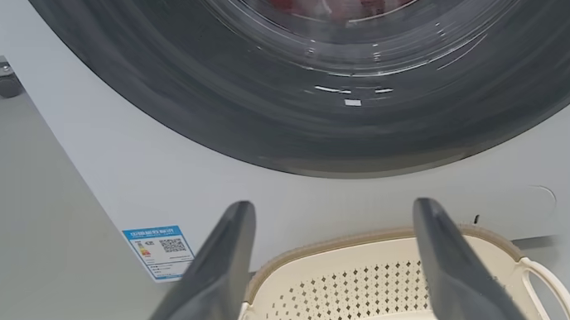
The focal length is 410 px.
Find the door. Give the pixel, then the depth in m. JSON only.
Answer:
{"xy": [88, 58], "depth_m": 0.275}

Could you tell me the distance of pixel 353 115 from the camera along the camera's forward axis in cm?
30.7

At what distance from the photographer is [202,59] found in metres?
0.288

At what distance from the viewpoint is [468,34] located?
0.301 metres

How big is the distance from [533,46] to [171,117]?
10.52 inches

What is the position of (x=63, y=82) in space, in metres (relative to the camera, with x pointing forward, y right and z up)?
(0.323, -0.169, 0.060)

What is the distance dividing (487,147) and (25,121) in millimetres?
891

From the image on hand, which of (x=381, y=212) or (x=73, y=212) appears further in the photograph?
(x=73, y=212)

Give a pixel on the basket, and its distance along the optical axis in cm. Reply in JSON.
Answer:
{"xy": [336, 289], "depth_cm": 42.2}

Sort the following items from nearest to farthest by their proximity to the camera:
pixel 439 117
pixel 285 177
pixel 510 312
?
pixel 510 312
pixel 439 117
pixel 285 177

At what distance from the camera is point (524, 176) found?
1.328 feet

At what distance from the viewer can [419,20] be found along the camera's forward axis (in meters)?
0.318

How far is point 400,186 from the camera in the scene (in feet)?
1.340

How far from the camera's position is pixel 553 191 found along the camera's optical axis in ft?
1.389

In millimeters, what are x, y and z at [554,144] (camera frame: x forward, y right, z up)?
(373, 266, 14)

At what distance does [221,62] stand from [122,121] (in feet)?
0.368

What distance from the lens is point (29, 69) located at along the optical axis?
0.315m

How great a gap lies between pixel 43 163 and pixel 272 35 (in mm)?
627

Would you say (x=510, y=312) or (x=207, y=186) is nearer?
(x=510, y=312)
